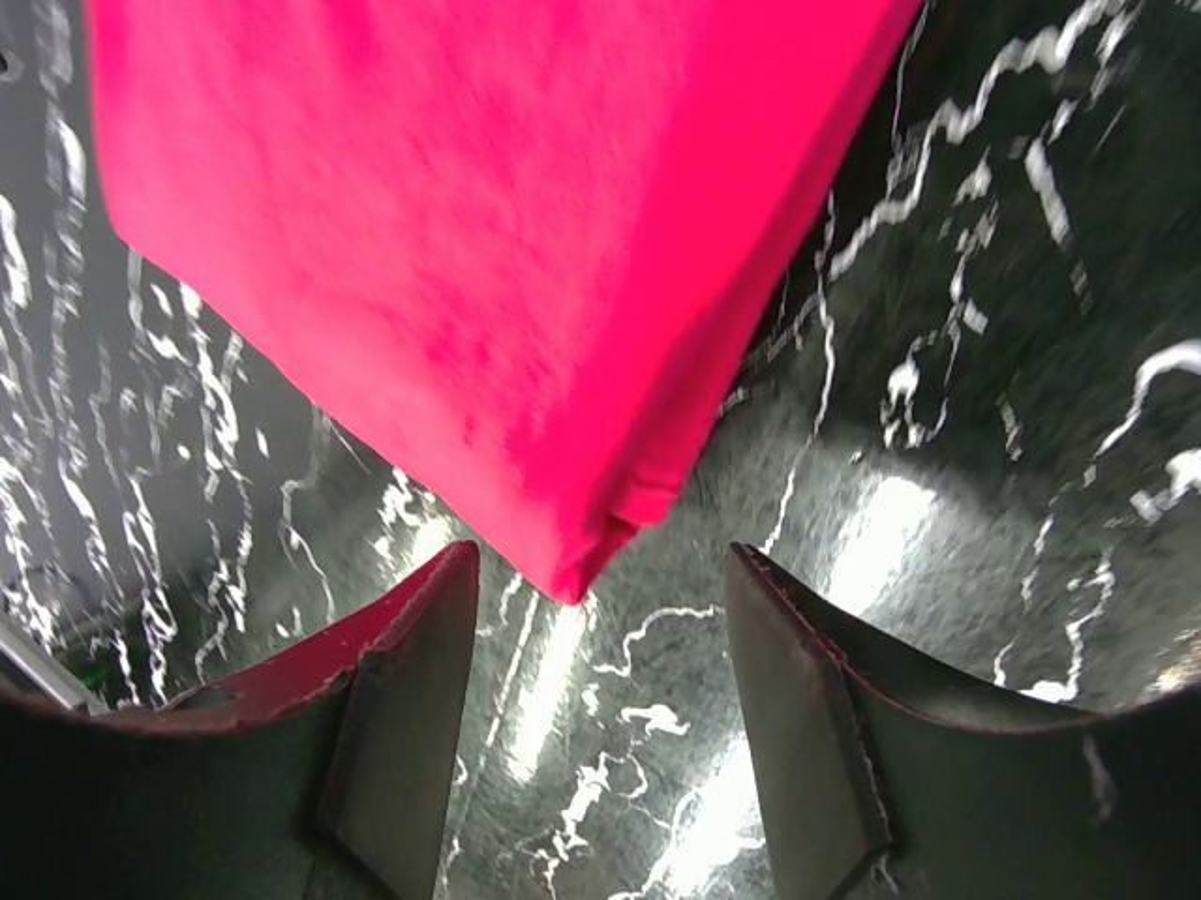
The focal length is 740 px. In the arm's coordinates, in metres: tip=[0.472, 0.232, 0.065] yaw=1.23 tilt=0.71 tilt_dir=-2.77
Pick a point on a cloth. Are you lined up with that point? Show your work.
Cloth: at (501, 225)
Where the gripper would land if it went straight down: (648, 512)
Error right in the picture ≈ -0.031 m
Error up in the picture ≈ 0.062 m
Picture right, in the arm's axes = (cos(yaw), sin(yaw)) = (cos(1.23), sin(1.23)) = (0.334, 0.942)
Picture up, in the arm's axes = (-sin(yaw), cos(yaw)) = (-0.942, 0.334)
Move = error right * picture right + error up * picture up = -0.031 * (0.334, 0.942) + 0.062 * (-0.942, 0.334) = (-0.069, -0.008) m
Target = tip + move = (0.472, 0.232) + (-0.069, -0.008) = (0.403, 0.224) m
Distance to move = sqrt((-0.069)^2 + (-0.008)^2) = 0.069 m
Lined up (within 0.02 m)? 0.069 >= 0.02, so no
